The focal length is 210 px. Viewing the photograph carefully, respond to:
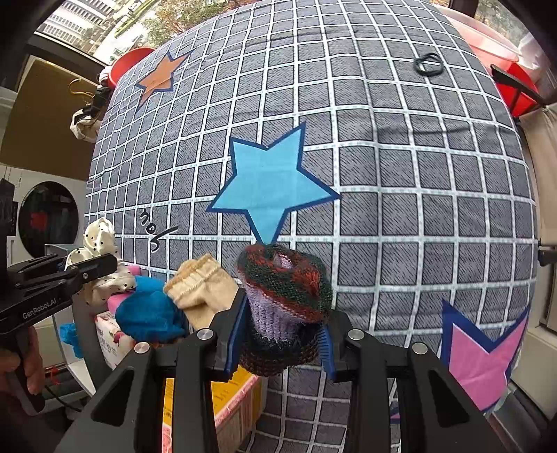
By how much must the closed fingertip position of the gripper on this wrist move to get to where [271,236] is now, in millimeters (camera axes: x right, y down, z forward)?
(-10, -38, 74)

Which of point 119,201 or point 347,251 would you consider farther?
point 119,201

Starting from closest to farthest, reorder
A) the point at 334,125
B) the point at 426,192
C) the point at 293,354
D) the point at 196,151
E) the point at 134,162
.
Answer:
the point at 293,354, the point at 426,192, the point at 334,125, the point at 196,151, the point at 134,162

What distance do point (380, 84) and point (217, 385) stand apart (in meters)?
0.338

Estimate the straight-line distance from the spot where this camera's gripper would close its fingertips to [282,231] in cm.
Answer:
8.3

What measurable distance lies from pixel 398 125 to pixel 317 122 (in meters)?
0.083

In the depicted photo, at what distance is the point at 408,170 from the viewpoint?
166 mm

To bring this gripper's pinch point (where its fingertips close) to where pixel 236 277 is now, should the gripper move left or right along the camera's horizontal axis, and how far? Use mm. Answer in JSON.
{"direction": "left", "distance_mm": 46}

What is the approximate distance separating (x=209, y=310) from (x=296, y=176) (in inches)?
5.90

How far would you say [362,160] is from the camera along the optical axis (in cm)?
17.5

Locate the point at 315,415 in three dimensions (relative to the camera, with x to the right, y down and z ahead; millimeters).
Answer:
(40, 202, 181)

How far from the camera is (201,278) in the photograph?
19.7cm

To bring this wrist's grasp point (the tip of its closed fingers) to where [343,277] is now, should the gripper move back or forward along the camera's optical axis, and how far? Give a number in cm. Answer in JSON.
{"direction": "forward", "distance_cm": 5.1}

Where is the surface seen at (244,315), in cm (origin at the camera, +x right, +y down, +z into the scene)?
(-1.7, 3.5, 9.3)

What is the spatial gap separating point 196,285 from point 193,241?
0.196 ft

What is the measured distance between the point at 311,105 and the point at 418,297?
21.5 cm

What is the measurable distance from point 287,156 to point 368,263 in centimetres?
12.5

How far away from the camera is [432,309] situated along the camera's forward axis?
0.503ft

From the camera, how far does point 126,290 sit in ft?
0.622

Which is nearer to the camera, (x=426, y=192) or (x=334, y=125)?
(x=426, y=192)

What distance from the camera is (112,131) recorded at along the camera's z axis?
1.027ft

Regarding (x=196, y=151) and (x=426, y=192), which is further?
(x=196, y=151)

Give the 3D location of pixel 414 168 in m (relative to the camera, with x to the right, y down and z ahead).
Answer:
(0.123, -0.065, 0.164)

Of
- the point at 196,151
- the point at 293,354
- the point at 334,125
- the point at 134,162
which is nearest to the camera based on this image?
the point at 293,354

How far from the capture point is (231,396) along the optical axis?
138 millimetres

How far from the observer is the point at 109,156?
0.307 m

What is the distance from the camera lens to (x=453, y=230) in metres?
0.150
